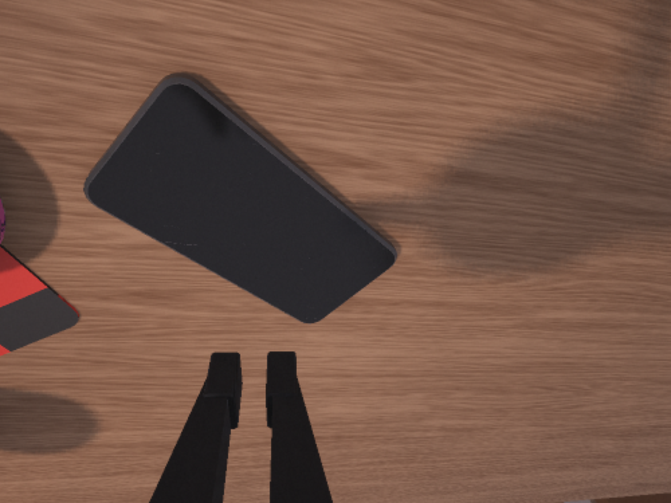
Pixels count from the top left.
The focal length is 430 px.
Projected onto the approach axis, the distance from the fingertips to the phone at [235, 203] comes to 0.087 metres.
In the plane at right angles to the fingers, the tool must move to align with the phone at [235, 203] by 0.013 metres left and 0.014 metres up.
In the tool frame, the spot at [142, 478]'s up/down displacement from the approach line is 0.260 metres down.
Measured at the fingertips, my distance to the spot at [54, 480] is 0.323 metres.
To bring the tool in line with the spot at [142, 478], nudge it left.
